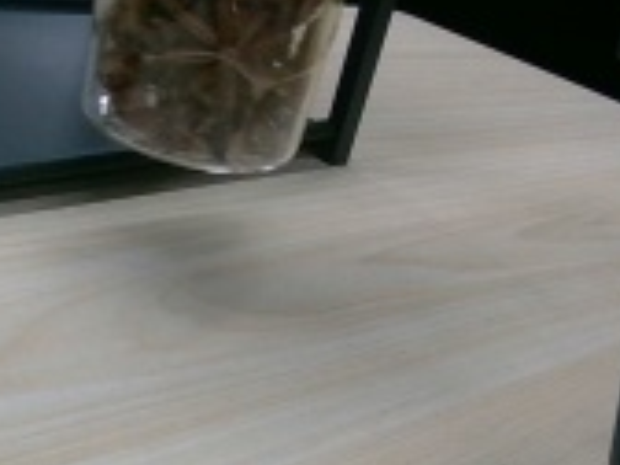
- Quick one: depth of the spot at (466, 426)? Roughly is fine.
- Approx. 0.22 metres
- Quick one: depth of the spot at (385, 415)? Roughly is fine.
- Approx. 0.21 metres
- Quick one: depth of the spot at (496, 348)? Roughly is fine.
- Approx. 0.26 metres
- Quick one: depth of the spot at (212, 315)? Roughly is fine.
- Approx. 0.23 metres
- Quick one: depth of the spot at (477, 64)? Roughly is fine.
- Approx. 0.60 metres
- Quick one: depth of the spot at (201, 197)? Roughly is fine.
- Approx. 0.30 metres
